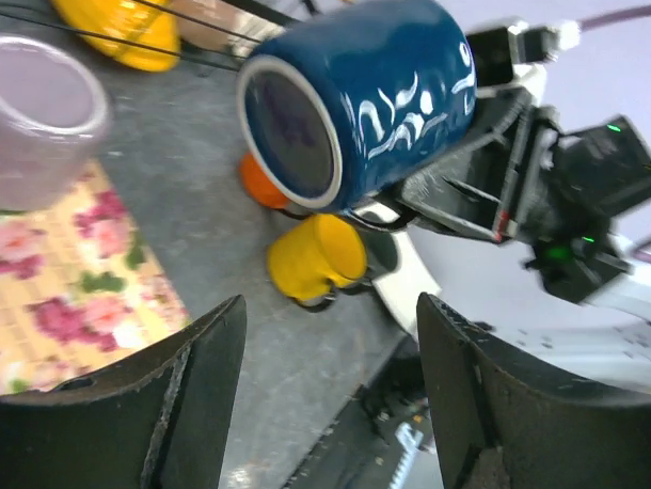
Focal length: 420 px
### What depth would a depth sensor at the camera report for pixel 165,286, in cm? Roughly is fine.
~36 centimeters

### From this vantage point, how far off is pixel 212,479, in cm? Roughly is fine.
~11 centimeters

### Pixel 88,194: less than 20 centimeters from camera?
No

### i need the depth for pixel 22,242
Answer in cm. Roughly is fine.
~30 centimeters

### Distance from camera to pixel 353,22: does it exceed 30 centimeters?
No

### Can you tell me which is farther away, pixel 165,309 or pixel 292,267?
Pixel 292,267

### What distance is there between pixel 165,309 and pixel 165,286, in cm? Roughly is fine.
~2 centimeters

